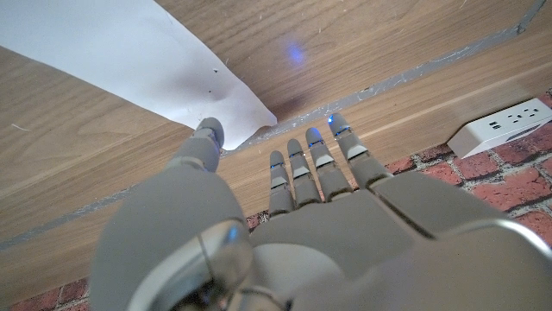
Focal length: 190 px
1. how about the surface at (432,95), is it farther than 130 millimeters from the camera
Yes.
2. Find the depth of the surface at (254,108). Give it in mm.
211 millimeters.
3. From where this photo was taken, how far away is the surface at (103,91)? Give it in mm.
154 millimeters.
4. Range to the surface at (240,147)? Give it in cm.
25.9 centimeters.
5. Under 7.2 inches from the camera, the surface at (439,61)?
No.
